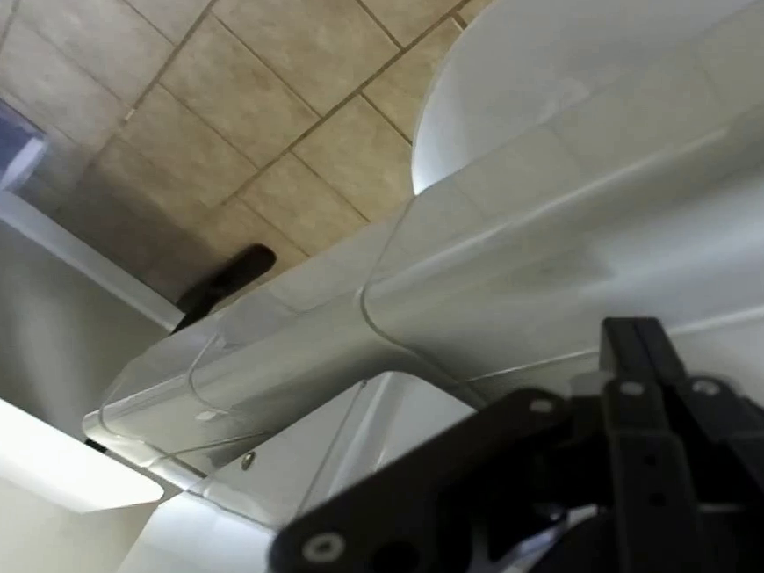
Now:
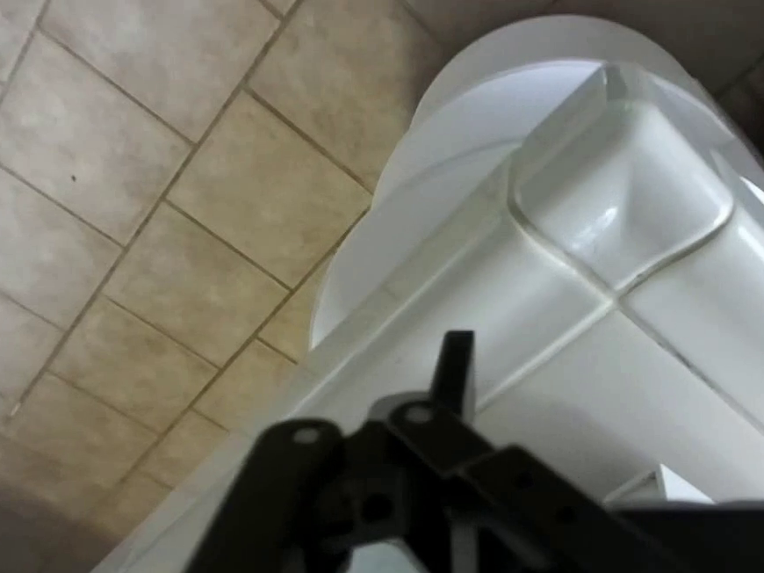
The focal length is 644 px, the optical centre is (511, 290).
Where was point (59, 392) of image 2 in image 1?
[169, 106]
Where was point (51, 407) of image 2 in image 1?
[161, 119]
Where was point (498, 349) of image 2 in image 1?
[694, 287]
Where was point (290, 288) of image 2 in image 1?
[401, 47]
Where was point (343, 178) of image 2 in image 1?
out of view
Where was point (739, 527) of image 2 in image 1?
on the gripper
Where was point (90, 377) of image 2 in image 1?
[198, 98]
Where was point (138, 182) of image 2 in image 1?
out of view
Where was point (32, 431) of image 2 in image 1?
[145, 138]
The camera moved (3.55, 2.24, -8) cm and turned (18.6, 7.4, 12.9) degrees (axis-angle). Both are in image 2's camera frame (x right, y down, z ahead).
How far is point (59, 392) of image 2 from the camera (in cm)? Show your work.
Same point in image 1: (169, 106)
Lens distortion: small
Without the rotation = (169, 106) rotated by (-18.6, -7.4, -12.9) degrees = (51, 407)
Shift in y = 407 − 392 = 15 px
Pixels from centre = 407 − 290 = 117 px
Depth = (focal length × move down − pixels from centre × move ahead) ÷ shift = (644 × 2.24 − 117 × (-8)) ÷ 15 = (1442.56 − (-936)) ÷ 15 = 2378.56 ÷ 15 = 158.6 cm
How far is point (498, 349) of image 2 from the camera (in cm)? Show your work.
Same point in image 1: (694, 287)
Lens distortion: small
Without the rotation = (694, 287) rotated by (-18.6, -7.4, -12.9) degrees = (631, 466)
Shift in x = 631 − 498 = 133 px
Pixels from centre = 631 − 511 = 120 px
Depth = (focal length × move right − pixels from centre × move ahead) ÷ shift = (644 × 3.55 − 120 × (-8)) ÷ 133 = (2286.2 − (-960)) ÷ 133 = 3246.2 ÷ 133 = 24.4 cm
